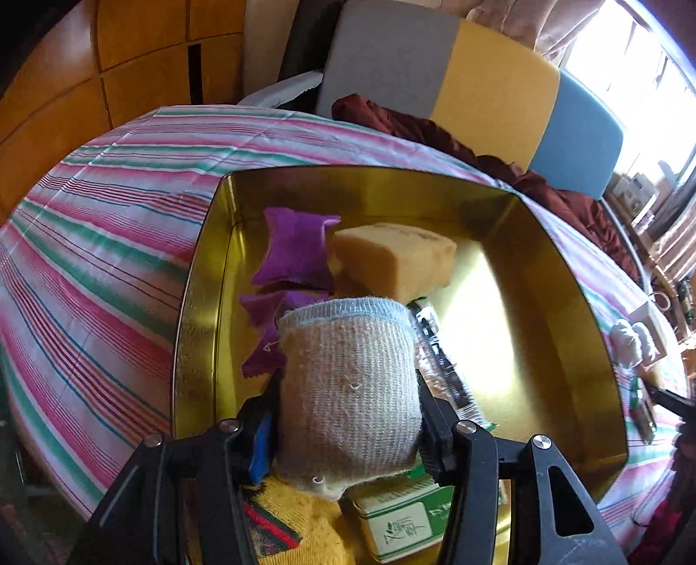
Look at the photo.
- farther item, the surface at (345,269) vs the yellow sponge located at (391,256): The surface at (345,269)
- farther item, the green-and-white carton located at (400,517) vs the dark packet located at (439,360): The dark packet
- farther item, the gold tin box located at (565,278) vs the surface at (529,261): The surface at (529,261)
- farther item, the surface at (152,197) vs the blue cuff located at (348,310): The surface at (152,197)
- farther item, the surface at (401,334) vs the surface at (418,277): The surface at (418,277)
